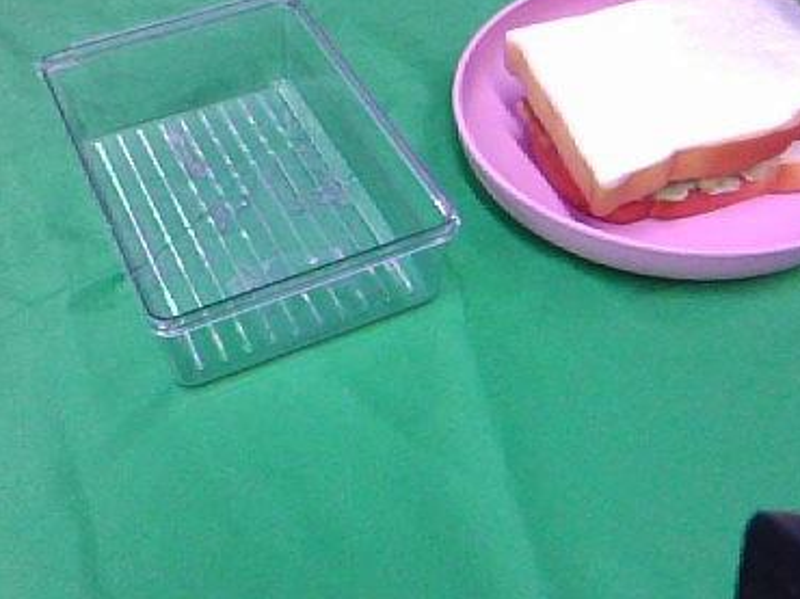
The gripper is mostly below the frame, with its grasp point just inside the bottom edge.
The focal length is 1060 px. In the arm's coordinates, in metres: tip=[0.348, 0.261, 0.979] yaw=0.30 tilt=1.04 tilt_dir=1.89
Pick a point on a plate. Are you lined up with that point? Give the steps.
Plate: pixel (770, 232)
Going straight down, the gripper lands: below the image
Offset right in the image ≈ 0.190 m
Offset up in the image ≈ 0.277 m
Image right, in the arm's axes = (cos(yaw), sin(yaw)) = (cos(0.30), sin(0.30)) = (0.955, 0.296)
Image up, in the arm's axes = (-sin(yaw), cos(yaw)) = (-0.296, 0.955)
Move = offset right × image right + offset up × image up = 0.190 × (0.955, 0.296) + 0.277 × (-0.296, 0.955) = (0.099, 0.321) m
New position = tip + move = (0.348, 0.261) + (0.099, 0.321) = (0.447, 0.582) m
Distance to move = √(0.099² + 0.321²) = 0.336 m
Lined up (within 0.02 m)? 0.336 ≥ 0.02, so no
